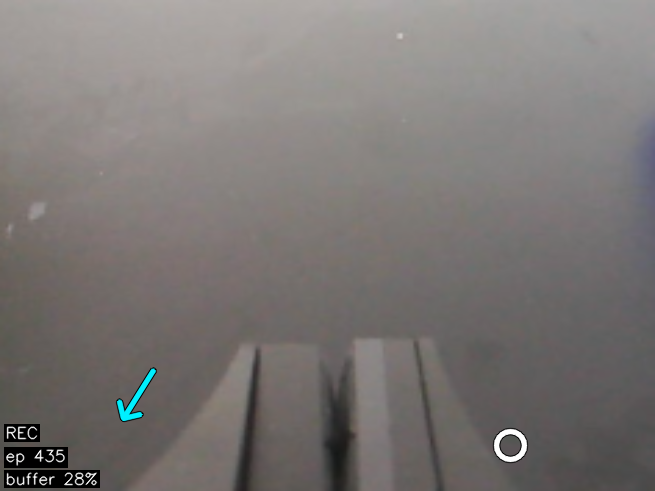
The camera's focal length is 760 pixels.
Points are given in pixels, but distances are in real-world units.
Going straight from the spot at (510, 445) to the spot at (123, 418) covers five inches.
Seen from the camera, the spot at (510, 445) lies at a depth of ten inches.
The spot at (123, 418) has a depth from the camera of eleven inches.
